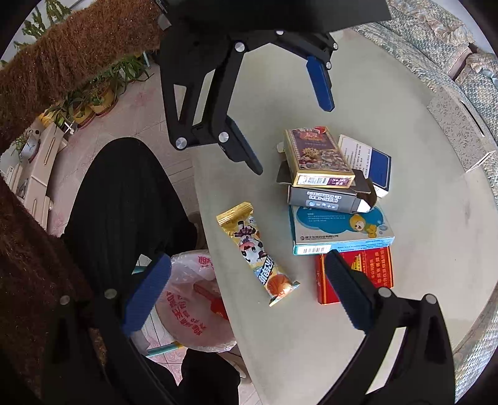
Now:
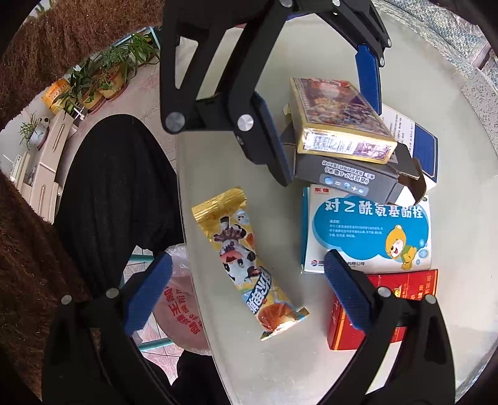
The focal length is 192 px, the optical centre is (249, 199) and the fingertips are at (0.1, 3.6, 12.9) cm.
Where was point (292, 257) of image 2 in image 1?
[286, 243]
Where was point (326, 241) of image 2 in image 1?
[307, 224]
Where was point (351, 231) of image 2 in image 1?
[323, 218]
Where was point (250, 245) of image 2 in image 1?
[259, 238]
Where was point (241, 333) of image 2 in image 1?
[254, 304]
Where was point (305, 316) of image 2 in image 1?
[298, 284]
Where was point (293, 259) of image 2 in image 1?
[286, 244]
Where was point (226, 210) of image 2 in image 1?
[241, 217]
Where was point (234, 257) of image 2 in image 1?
[249, 246]
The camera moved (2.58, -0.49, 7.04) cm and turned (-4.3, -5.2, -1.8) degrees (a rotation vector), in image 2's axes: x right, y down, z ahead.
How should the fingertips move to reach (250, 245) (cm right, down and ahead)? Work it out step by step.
Match in image 1: (259, 238)
Lens distortion: small
With the camera's turn undone = (259, 238) rotated by (4.3, 5.2, 1.8) degrees = (275, 224)
Shift in x = 275 − 250 = 25 px
Pixels from centre = 275 − 249 = 26 px
Depth = (focal length × move right − pixels from centre × move ahead) ÷ shift = (192 × 2.58 − 26 × 7.04) ÷ 25 = (495.36 − 183.04) ÷ 25 = 312.32 ÷ 25 = 12.5 cm
Right of the camera = (x − centre x) × depth ÷ focal length = (250 − 249) × 12.5 ÷ 192 = 0.1 cm
Down from the camera = (y − centre y) × depth ÷ focal length = (245 − 199) × 12.5 ÷ 192 = 3.0 cm
Offset = (right, down, depth) − fingertips = (0.1, 3.0, 12.5) − (0.1, 3.6, 12.9) = (0.0, -0.6, -0.4) cm
Between the fingers? yes
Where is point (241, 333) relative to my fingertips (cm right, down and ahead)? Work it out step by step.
Match in image 1: (254, 304)
Lens distortion: too large to triangulate
Depth by eye ≈ 12.7 cm
Right of the camera ≈ -0.6 cm
Down from the camera ≈ 10.8 cm
Offset = (right, down, depth) − fingertips = (-0.6, 10.8, 12.7) − (0.1, 3.6, 12.9) = (-0.7, 7.2, -0.2) cm
Between the fingers? no
